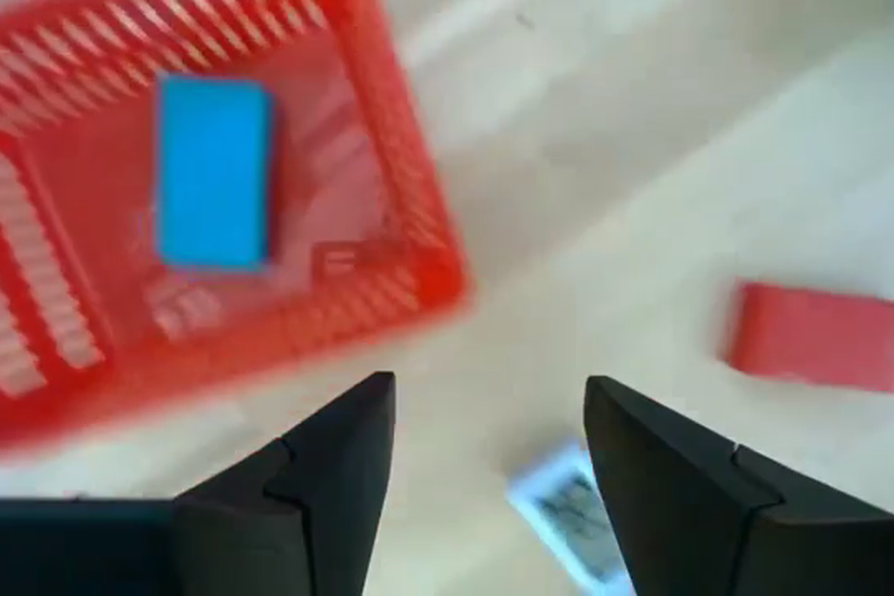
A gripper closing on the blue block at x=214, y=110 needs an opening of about 1.4 inches.
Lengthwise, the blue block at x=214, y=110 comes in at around 2.5 inches.
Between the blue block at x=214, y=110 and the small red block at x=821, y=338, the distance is 9.1 inches.
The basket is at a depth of 7.4 inches.
